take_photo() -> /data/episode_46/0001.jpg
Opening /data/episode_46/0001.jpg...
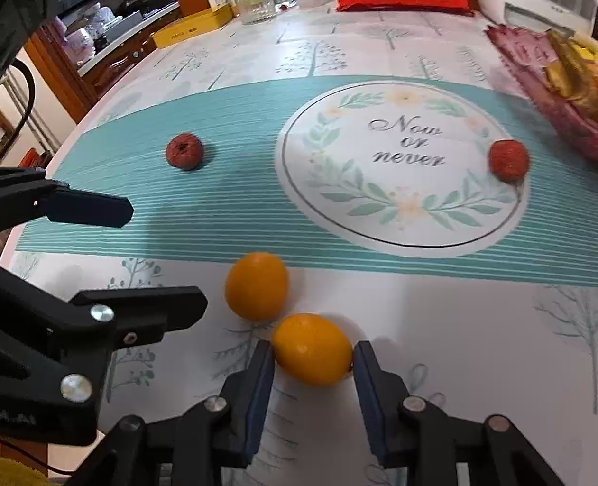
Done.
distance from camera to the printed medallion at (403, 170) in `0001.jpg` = 19 centimetres
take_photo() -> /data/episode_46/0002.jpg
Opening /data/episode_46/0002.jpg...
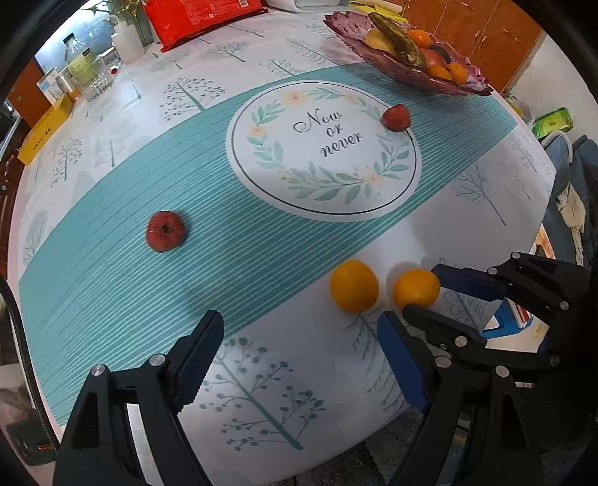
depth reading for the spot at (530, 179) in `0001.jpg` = 17 centimetres
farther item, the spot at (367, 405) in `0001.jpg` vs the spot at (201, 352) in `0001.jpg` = the spot at (201, 352) in `0001.jpg`
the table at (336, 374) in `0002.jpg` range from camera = 15 centimetres
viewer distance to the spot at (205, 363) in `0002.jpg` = 9 centimetres
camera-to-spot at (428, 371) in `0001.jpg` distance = 12 centimetres
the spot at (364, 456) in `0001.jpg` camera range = 11 centimetres
